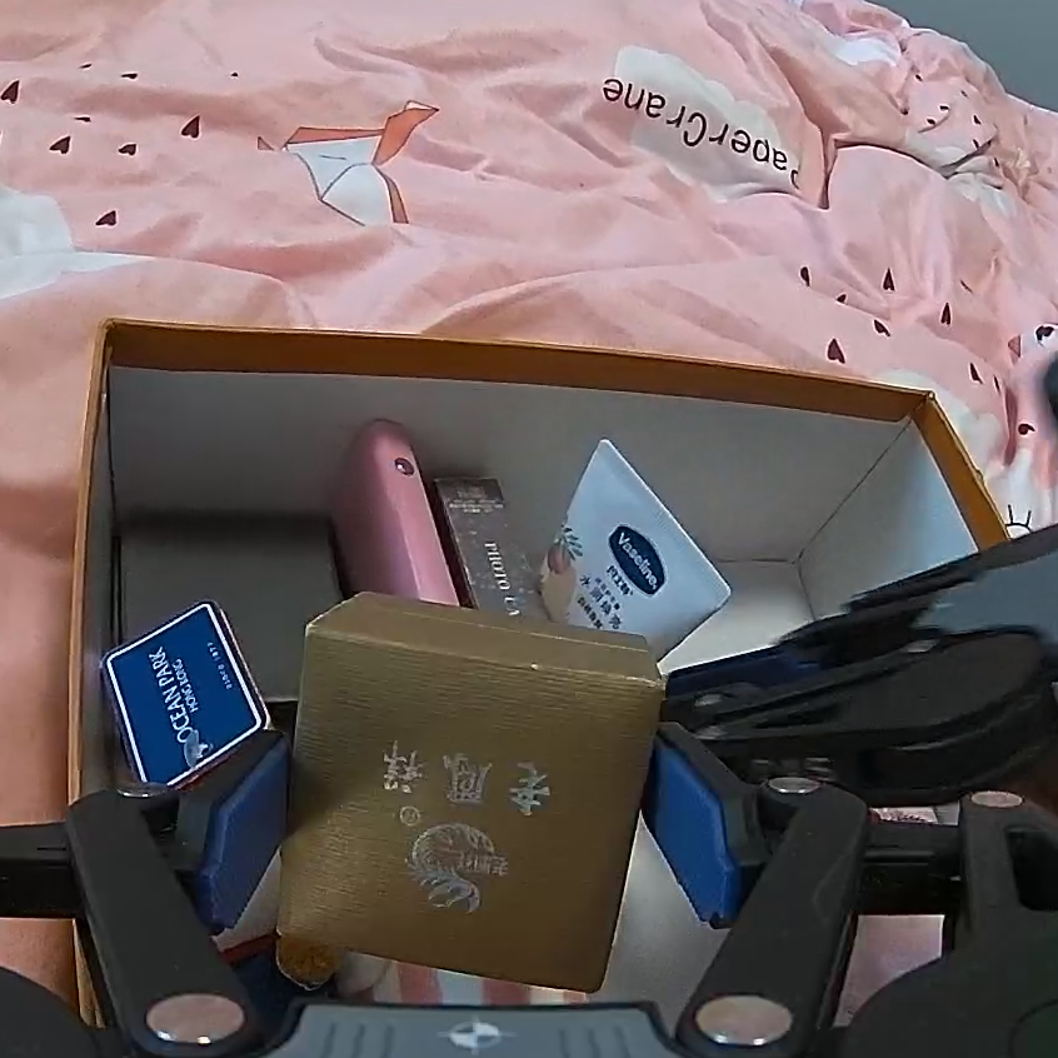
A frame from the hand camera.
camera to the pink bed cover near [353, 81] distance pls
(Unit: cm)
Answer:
50.9 cm.
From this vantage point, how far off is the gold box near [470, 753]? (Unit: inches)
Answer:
4.9 in.
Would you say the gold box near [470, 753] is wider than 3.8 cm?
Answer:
Yep.
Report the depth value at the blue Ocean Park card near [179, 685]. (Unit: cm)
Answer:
22.8 cm.
